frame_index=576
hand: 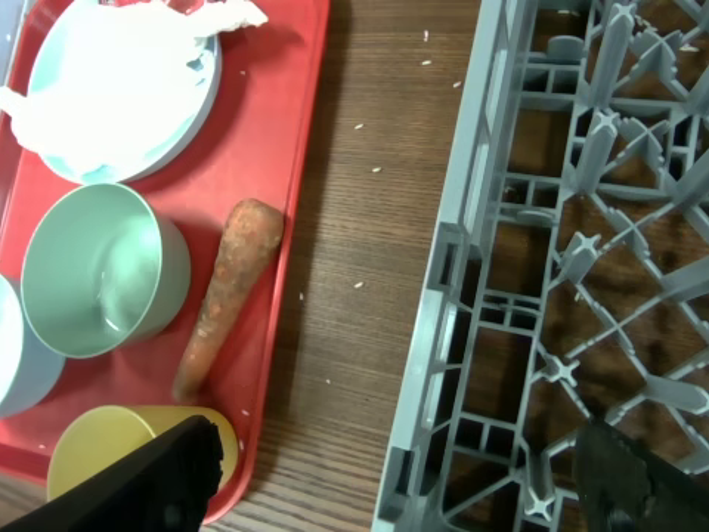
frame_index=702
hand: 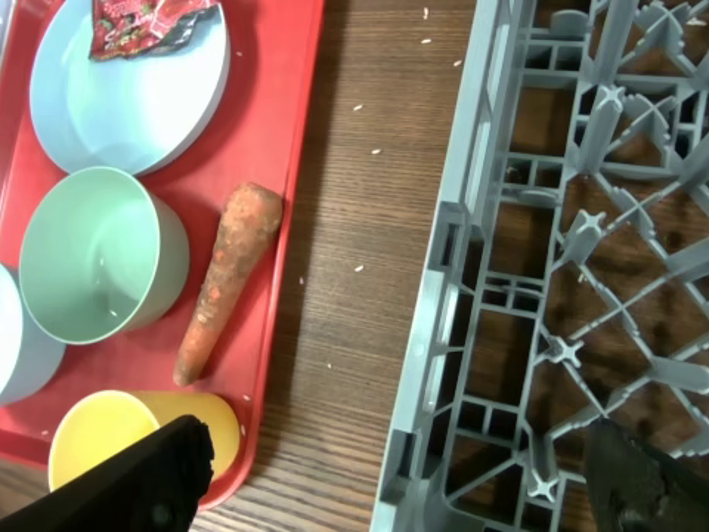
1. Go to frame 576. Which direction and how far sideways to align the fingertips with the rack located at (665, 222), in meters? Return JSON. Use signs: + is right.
{"right_m": 0.152}
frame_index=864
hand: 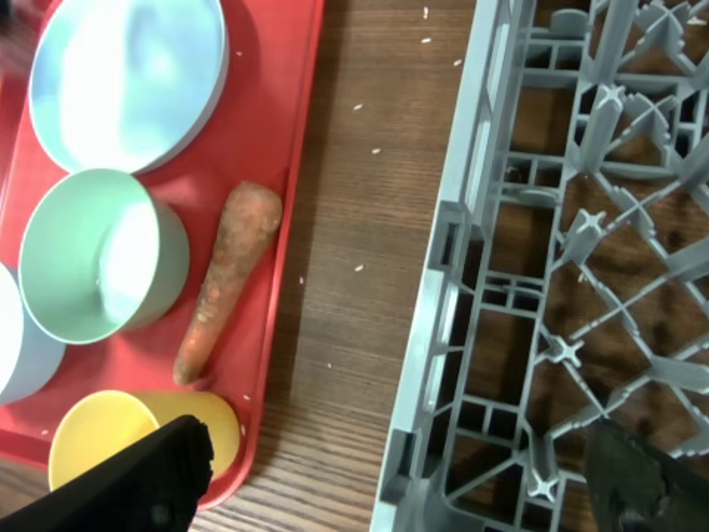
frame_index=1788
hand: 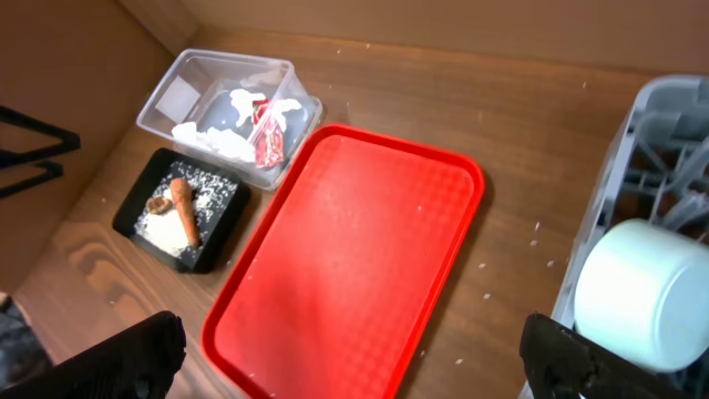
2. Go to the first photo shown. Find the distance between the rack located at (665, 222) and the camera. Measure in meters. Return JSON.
{"result_m": 0.270}
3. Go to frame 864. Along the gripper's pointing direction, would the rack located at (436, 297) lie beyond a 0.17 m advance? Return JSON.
{"result": false}
